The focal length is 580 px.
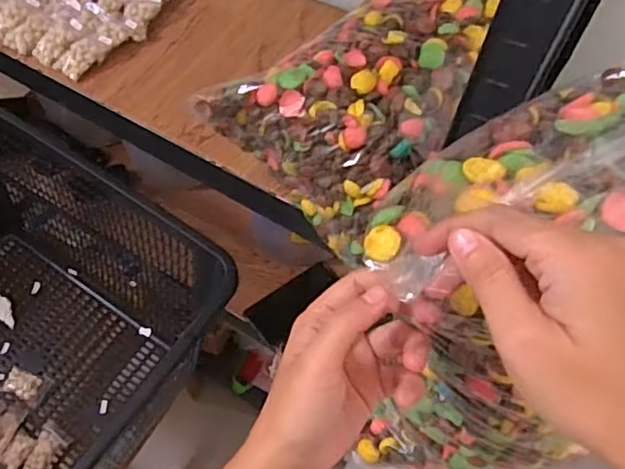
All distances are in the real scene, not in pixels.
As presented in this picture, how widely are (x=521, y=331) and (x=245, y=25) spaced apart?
64.9cm

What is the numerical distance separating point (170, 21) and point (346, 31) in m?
0.330

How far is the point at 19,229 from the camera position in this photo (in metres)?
0.963

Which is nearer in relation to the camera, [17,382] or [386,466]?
[386,466]

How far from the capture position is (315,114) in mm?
487

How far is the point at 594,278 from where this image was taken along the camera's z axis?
0.228 metres

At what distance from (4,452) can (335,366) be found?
72.0 cm

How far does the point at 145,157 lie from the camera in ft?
3.469

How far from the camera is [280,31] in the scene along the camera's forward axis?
2.538ft

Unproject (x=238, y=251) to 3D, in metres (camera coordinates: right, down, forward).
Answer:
(-0.143, 0.031, 1.075)

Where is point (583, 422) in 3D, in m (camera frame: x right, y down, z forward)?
(0.093, 0.067, 0.223)

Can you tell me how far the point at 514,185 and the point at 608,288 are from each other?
9.2 cm

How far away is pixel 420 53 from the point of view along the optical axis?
1.709 ft

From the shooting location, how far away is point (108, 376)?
2.877 feet

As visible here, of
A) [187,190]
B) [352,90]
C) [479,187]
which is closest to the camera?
[479,187]

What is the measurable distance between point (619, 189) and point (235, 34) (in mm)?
570

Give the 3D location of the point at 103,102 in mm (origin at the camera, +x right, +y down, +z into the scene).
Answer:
(-254, -160, 681)

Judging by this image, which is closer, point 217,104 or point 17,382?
point 217,104

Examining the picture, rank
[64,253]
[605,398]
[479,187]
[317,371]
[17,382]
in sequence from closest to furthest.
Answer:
1. [605,398]
2. [317,371]
3. [479,187]
4. [17,382]
5. [64,253]

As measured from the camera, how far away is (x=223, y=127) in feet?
1.768

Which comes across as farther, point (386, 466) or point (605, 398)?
point (386, 466)

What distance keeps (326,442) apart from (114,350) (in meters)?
0.688

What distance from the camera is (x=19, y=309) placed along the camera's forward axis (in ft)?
2.980
